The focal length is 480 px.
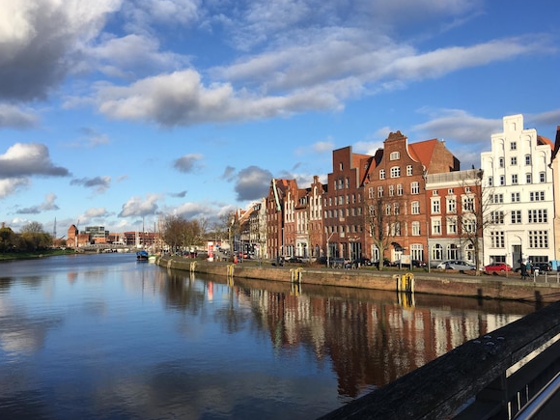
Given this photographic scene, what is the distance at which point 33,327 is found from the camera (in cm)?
3337

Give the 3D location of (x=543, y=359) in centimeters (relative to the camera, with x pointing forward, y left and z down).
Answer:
(499, -269, 153)

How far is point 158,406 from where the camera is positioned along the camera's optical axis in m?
17.4

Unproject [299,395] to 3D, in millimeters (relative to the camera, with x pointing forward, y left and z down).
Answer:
(18593, -757, 7107)

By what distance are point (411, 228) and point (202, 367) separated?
170ft

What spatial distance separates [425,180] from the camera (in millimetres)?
67891

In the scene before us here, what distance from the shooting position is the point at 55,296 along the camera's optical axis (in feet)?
171

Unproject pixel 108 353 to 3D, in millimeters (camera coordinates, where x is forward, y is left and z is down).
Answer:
(25682, 9111, 7650)

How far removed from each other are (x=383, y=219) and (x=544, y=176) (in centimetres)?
2041

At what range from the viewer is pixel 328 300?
46807mm

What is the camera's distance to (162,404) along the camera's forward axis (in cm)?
1757

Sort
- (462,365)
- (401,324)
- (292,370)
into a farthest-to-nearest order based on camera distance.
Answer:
(401,324) → (292,370) → (462,365)

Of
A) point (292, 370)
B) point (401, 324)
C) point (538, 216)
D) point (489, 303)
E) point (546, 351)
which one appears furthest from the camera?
point (538, 216)

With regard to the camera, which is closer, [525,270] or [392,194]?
[525,270]

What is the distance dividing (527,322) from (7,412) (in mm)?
17835

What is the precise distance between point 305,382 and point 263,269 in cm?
5024

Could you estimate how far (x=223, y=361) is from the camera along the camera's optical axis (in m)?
24.0

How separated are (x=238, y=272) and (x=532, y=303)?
4552cm

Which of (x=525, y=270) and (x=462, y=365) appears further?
(x=525, y=270)

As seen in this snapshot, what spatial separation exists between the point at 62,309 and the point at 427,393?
147 feet

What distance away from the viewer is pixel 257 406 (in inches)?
683

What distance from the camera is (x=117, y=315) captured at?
131 ft

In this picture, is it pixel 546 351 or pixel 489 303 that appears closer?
pixel 546 351
